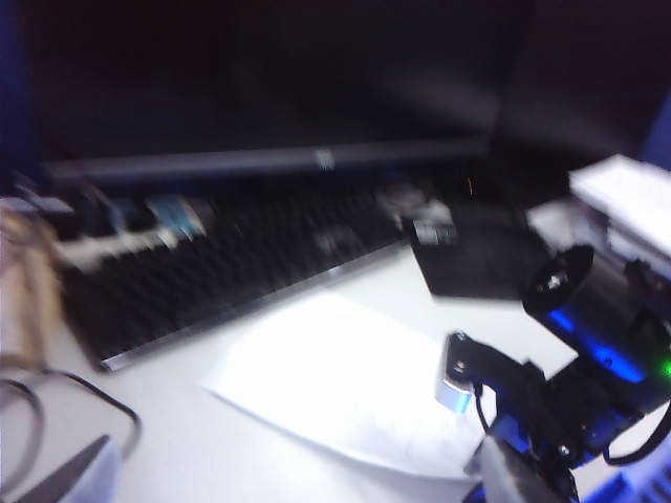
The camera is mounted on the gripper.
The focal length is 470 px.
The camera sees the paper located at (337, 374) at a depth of 0.506 meters.
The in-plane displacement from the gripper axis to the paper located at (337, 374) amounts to 0.002 meters left and 0.279 meters down.
